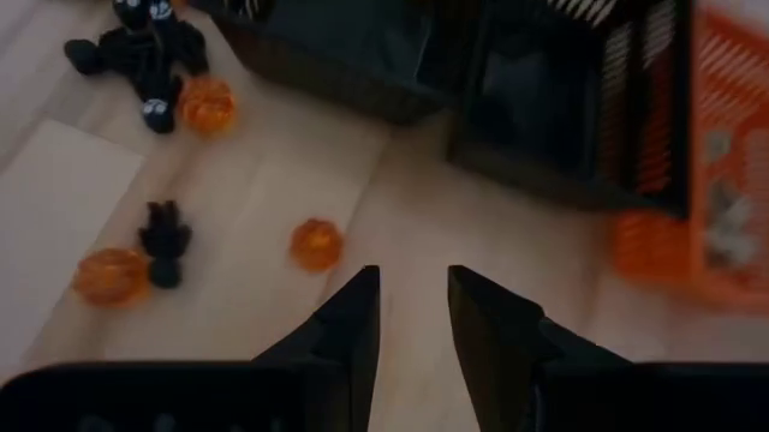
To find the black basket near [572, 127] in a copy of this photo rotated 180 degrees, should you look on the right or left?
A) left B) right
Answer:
A
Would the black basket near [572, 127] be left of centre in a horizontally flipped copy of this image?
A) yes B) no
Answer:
A
